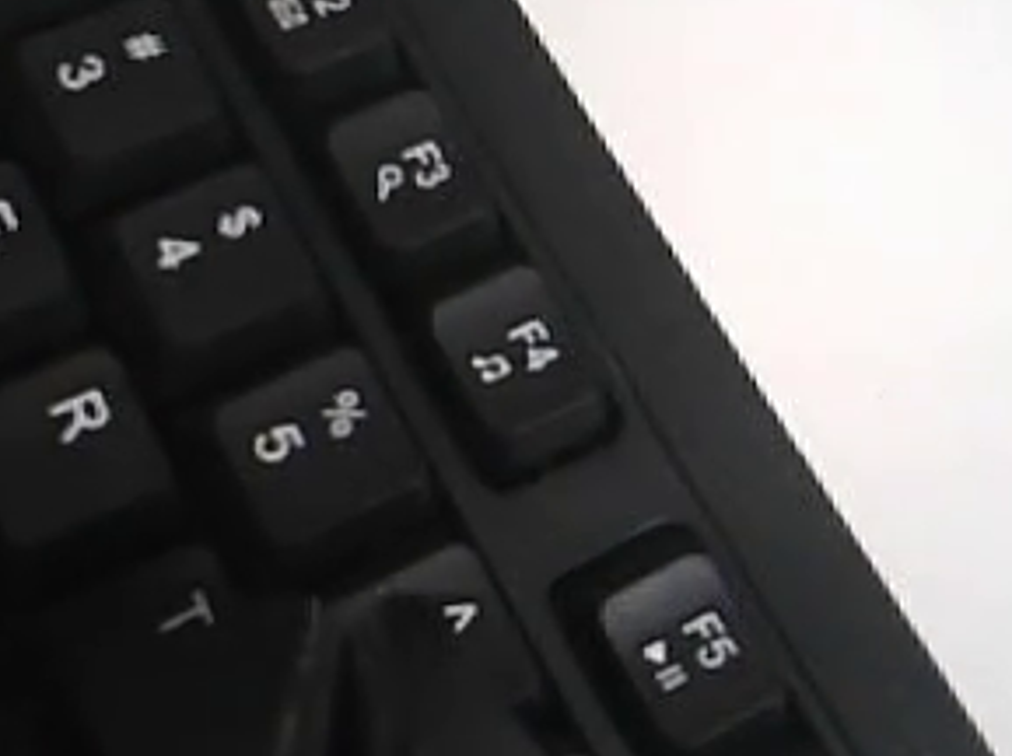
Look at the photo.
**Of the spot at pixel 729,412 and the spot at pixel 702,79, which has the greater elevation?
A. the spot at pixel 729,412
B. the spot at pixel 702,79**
A.

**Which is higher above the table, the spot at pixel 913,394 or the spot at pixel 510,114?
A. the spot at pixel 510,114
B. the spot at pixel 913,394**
A.

